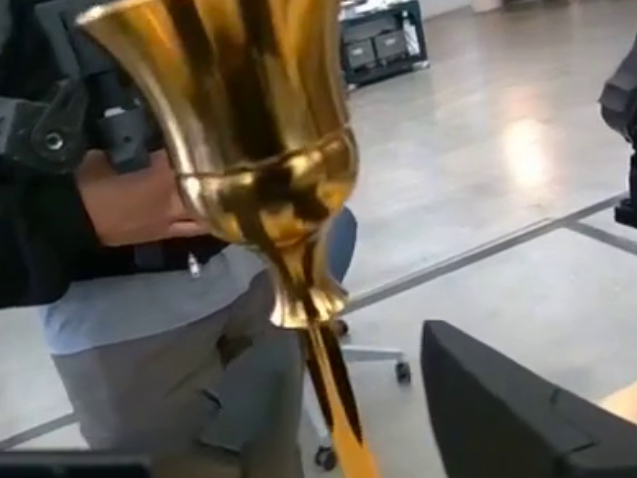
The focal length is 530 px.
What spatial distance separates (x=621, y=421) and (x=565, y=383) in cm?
156.9

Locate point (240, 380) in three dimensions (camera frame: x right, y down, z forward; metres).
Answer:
(-0.011, 0.020, 0.075)

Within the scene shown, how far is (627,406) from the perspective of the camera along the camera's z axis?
188mm

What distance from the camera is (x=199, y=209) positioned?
68 mm

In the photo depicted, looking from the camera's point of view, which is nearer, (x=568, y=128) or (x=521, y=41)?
(x=568, y=128)

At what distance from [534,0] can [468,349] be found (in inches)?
279.17

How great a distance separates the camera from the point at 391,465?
1347 millimetres

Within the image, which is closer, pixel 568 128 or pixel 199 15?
pixel 199 15

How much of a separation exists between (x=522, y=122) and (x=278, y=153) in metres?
3.734

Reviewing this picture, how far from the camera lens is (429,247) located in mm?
2270

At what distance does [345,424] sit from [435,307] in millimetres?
1871

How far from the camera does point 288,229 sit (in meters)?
0.066

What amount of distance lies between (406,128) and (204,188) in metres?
4.053

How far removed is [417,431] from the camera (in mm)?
1422

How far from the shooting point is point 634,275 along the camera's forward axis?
1813mm

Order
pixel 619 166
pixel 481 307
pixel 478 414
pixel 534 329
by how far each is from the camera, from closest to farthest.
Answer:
pixel 478 414 < pixel 534 329 < pixel 481 307 < pixel 619 166

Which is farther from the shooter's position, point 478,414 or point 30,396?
point 30,396

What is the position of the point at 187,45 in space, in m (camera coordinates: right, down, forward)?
(-0.014, -0.021, 0.057)

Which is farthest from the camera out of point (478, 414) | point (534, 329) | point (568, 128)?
point (568, 128)

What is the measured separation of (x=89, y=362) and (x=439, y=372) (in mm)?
616

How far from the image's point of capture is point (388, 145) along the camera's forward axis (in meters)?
3.729

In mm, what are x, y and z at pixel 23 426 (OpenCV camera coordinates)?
(-1084, 688, 1895)

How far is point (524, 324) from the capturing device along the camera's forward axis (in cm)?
170.9
